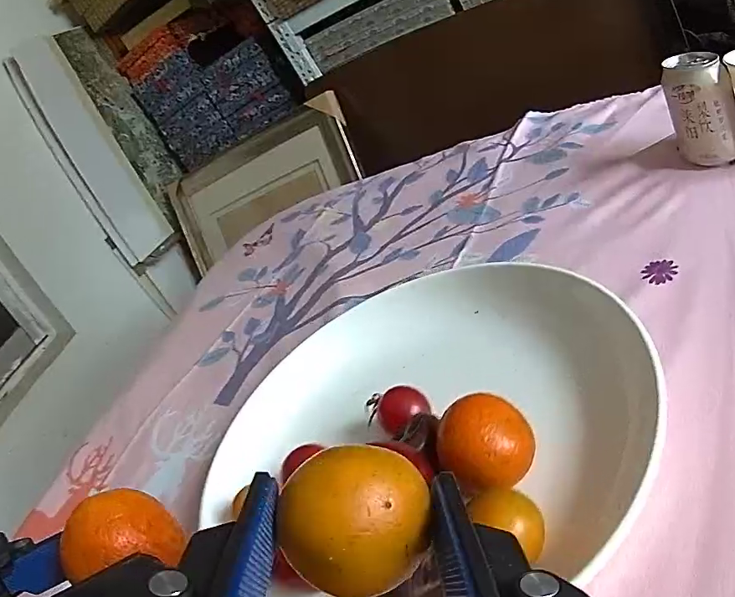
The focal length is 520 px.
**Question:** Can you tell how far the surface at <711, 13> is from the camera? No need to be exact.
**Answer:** 76 centimetres

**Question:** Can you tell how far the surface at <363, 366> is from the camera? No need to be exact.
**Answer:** 35 centimetres

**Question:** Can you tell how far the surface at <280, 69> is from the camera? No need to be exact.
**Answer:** 138 centimetres

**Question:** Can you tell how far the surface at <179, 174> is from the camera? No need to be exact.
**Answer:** 171 centimetres

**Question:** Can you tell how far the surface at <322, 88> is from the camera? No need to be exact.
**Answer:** 129 centimetres

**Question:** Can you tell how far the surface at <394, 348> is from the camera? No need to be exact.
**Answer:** 35 centimetres

